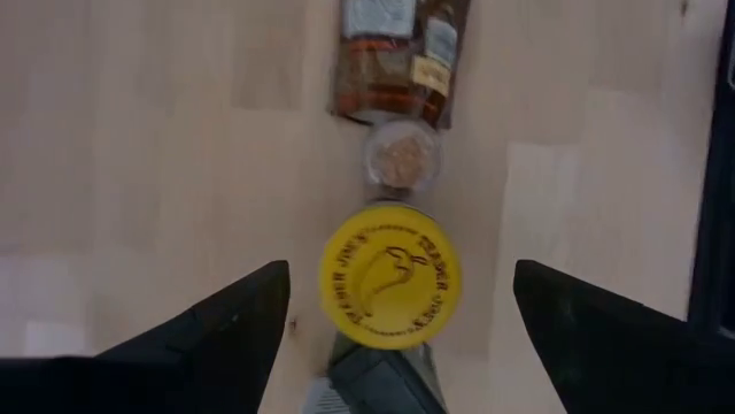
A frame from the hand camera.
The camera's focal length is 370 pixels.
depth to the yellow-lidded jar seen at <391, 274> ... 12.2 cm.
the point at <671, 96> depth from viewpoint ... 22.1 cm.
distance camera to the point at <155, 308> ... 24.0 cm.
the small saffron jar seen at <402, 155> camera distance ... 16.9 cm.
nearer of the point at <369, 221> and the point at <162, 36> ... The point at <369, 221>.
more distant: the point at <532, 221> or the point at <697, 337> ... The point at <532, 221>.
